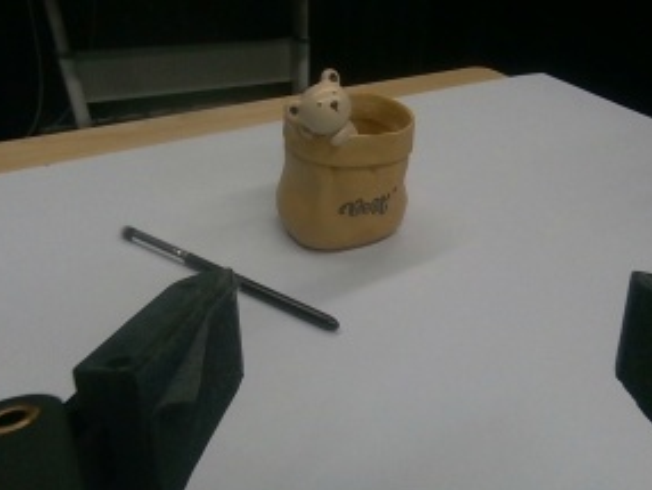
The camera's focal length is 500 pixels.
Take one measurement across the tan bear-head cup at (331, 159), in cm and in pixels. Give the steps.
True size: about 7.3 cm
Edge pixels: (285, 155), (407, 167)
Size in the image = sqrt((407 - 285)^2 + (167 - 155)^2) = 123 px
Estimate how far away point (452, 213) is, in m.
0.367
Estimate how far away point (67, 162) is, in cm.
36.3
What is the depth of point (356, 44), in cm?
235.2
